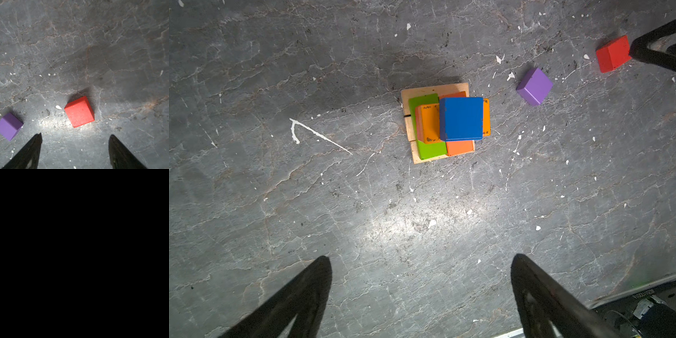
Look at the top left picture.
check: width of the purple cube @ (x=9, y=126) < 2 centimetres? (yes/no)
Answer:
no
Which is nearer in depth, the red cube @ (x=79, y=112) or the purple cube @ (x=9, y=126)?
Answer:
the red cube
